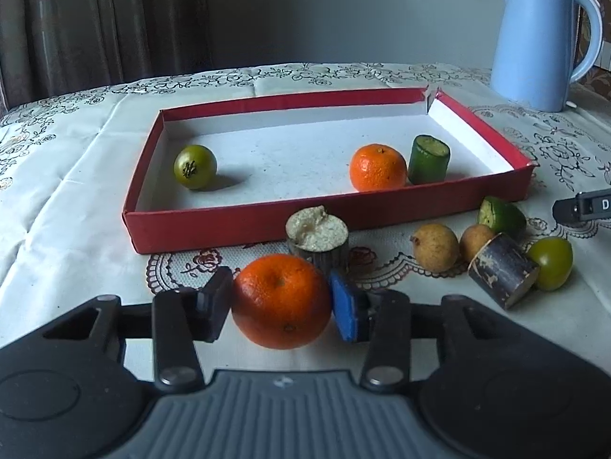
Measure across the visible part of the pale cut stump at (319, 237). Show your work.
Actual size ≈ 4.0 cm
Edges: (288, 218), (348, 256)
Size in pixels = √((348 − 288)² + (256 − 218)²) = 71 px
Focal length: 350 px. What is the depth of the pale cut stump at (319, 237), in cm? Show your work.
Depth = focal length × actual size ÷ size in pixels = 350 × 4.0 ÷ 71 = 19.7 cm
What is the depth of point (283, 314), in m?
0.131
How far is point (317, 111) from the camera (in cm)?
37.7
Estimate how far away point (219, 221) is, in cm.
20.7
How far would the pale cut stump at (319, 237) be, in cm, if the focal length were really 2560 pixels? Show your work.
Depth = focal length × actual size ÷ size in pixels = 2560 × 4.0 ÷ 71 = 144.2 cm
